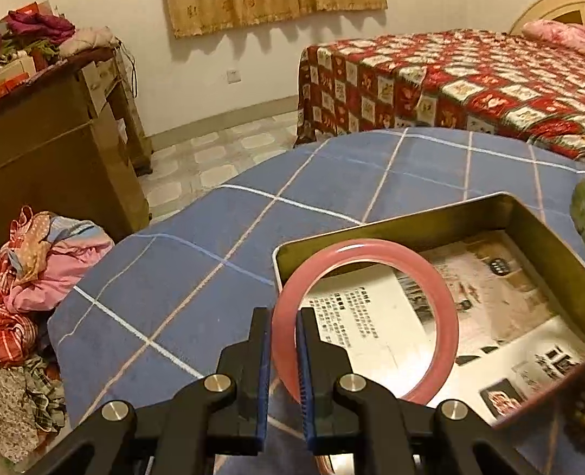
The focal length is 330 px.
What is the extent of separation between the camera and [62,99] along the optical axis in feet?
2.482

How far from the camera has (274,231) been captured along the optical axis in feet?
0.961

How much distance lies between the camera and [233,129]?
214.3 cm

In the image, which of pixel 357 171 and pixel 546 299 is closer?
pixel 546 299

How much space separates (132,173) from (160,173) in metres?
0.555

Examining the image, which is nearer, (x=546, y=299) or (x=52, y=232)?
(x=546, y=299)

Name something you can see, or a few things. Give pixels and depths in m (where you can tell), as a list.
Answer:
- open gold tin [564,248]: 0.175 m
- printed paper sheet [362,319]: 0.216 m
- pink bangle [433,285]
- blue checked cloth [222,237]: 0.292 m

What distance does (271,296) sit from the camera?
23.9 centimetres

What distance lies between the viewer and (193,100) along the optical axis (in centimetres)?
201.1

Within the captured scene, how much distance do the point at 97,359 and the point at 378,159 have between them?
0.339 metres

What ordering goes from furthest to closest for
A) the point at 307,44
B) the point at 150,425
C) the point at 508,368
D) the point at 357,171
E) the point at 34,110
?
the point at 307,44 > the point at 34,110 > the point at 357,171 > the point at 508,368 > the point at 150,425

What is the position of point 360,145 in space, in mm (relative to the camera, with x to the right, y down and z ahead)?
(84, -113, 393)

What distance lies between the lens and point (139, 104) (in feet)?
6.139

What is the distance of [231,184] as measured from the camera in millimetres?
353

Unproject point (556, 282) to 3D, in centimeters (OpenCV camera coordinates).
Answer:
(19.6, 3.4, 18.9)

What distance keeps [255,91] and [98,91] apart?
136.6 centimetres

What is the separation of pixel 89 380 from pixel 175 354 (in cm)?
6.9

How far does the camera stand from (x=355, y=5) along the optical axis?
73.75 inches
